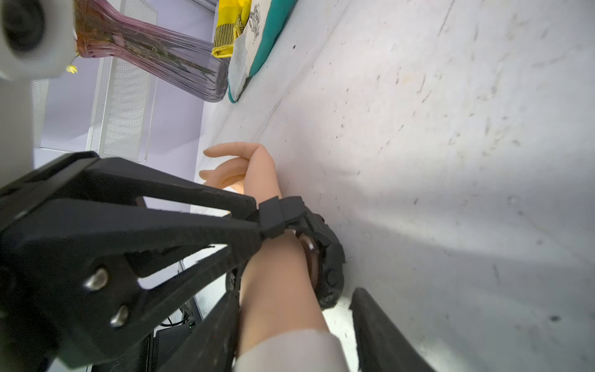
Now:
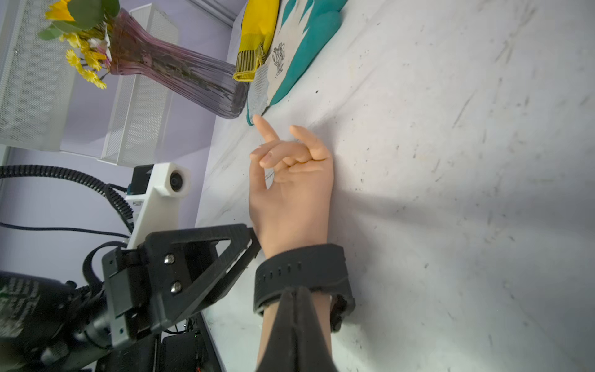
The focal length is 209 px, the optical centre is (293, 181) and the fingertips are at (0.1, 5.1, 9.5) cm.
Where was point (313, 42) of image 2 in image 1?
out of view
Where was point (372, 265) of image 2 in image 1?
[356, 216]
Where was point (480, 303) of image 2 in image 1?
[481, 229]
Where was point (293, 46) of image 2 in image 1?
[267, 3]
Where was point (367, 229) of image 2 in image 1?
[349, 176]
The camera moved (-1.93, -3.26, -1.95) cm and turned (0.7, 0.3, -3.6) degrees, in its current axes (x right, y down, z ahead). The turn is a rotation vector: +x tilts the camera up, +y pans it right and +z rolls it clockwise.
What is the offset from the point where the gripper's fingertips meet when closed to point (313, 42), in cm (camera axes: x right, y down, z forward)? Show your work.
In image 1: out of view, so can't triangulate
Depth ≈ 23.6 cm
Right of the camera ≈ 2.3 cm
Down from the camera ≈ -14.7 cm
Offset = (right, down, depth) - fingertips = (2.3, -14.7, 23.6) - (0.1, 5.1, 9.5) = (2.2, -19.8, 14.1) cm
Would the fingertips close on that exact spot? no
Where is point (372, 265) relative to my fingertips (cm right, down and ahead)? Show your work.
In image 1: (356, 216)
Lens distortion: small, but non-square pixels can throw off triangulation
Depth ≈ 15.3 cm
Right of the camera ≈ 5.8 cm
Down from the camera ≈ 5.8 cm
Offset = (right, down, depth) - fingertips = (5.8, 5.8, 15.3) - (0.1, 5.1, 9.5) = (5.7, 0.7, 5.8) cm
Would the fingertips close on that exact spot? no
